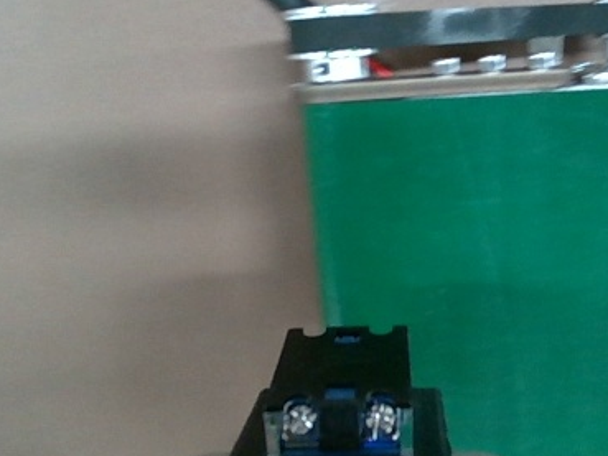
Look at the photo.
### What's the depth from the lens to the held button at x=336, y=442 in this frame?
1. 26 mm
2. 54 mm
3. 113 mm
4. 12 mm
3. 113 mm

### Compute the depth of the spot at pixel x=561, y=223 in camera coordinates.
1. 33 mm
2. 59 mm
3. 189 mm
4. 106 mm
3. 189 mm

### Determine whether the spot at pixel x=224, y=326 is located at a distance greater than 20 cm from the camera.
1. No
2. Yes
2. Yes

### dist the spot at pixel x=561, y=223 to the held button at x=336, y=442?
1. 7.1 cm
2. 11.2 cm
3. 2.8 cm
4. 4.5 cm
2. 11.2 cm

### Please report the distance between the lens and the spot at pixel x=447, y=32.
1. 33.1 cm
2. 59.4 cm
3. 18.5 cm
3. 18.5 cm

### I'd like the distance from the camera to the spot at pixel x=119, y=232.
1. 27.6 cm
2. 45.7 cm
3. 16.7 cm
1. 27.6 cm

